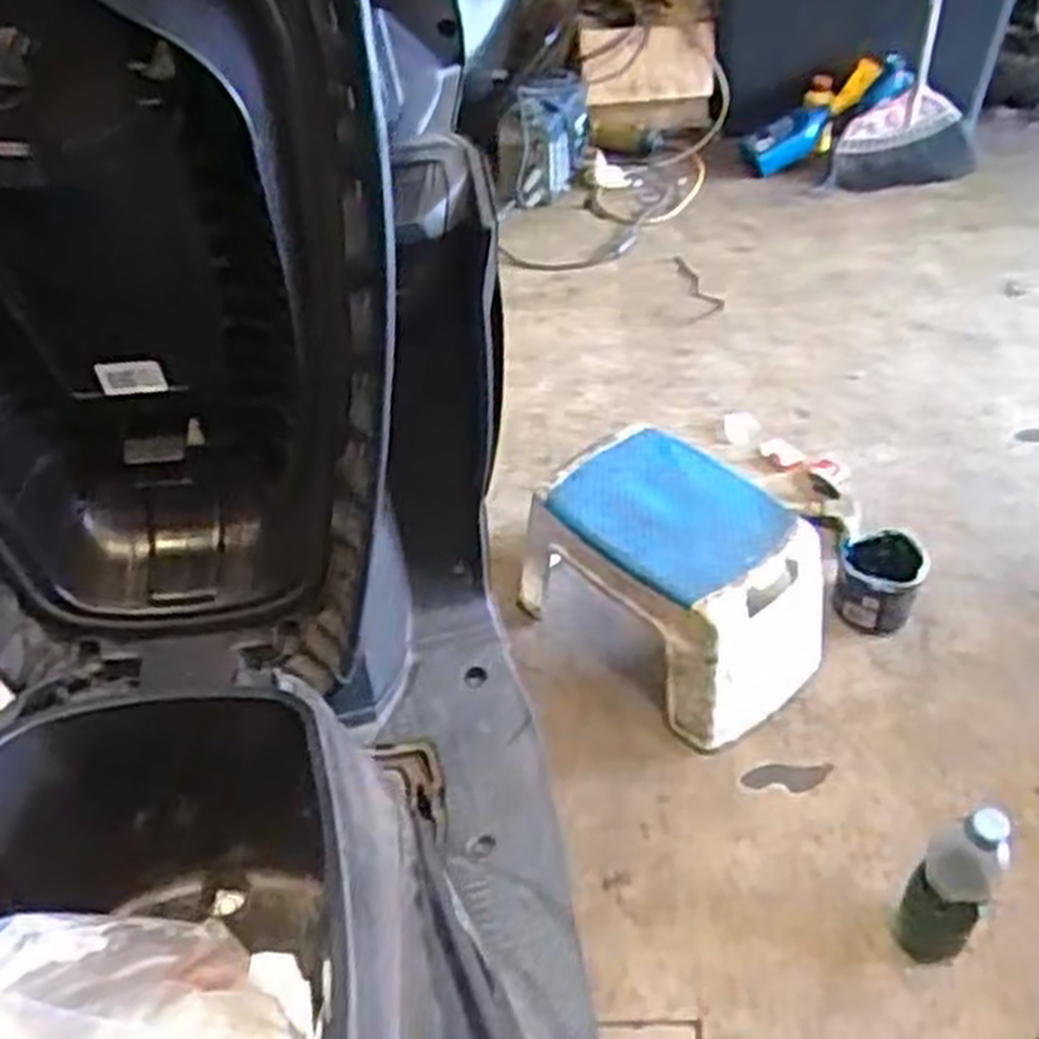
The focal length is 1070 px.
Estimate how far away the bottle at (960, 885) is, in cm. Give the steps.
Endpoints: (993, 806), (913, 959)
Physical size ≈ 15.6 cm
Size in the image = √((993 - 913)² + (959 - 806)²) = 173 px
Depth = focal length · physical size / size in the image = 1070 · 15.6 / 173 = 96.5 cm
